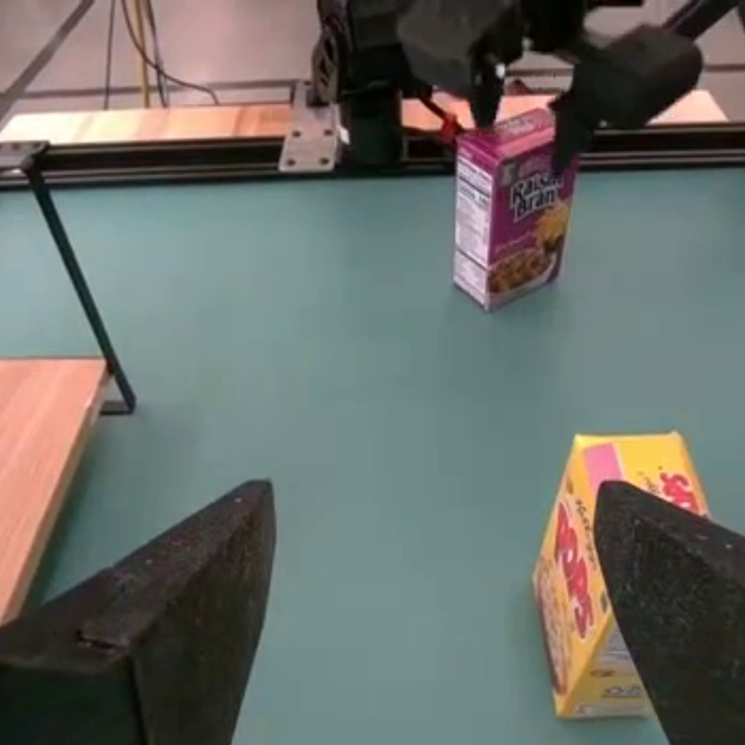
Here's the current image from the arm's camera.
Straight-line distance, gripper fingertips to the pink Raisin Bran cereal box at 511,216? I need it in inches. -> 15.1
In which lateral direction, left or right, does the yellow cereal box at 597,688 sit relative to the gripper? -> right
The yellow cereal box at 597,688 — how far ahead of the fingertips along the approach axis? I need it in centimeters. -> 13.1
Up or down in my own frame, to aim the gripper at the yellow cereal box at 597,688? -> down
